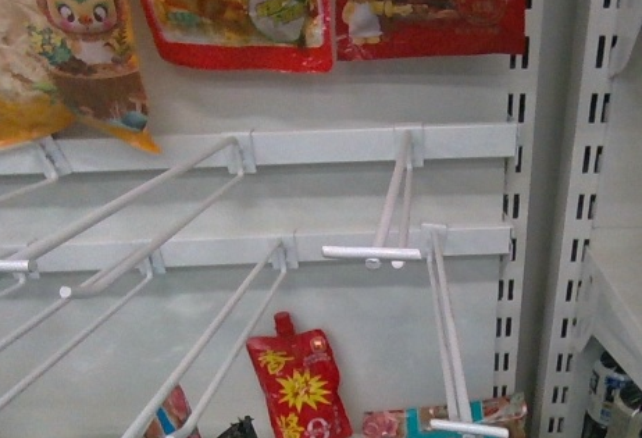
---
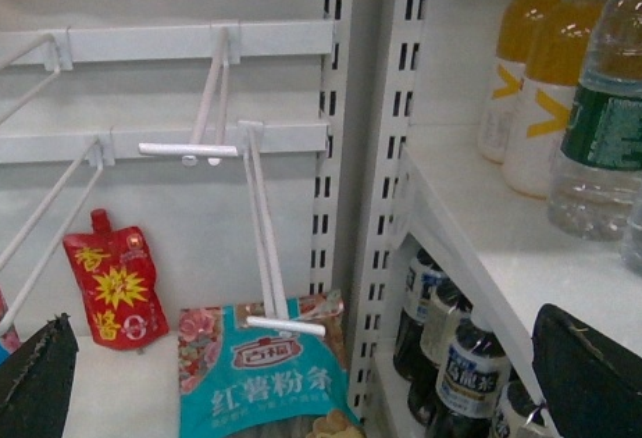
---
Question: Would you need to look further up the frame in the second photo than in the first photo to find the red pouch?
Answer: yes

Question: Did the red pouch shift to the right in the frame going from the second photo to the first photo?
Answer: yes

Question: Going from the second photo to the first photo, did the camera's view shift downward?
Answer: no

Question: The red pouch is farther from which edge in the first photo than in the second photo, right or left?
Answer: left

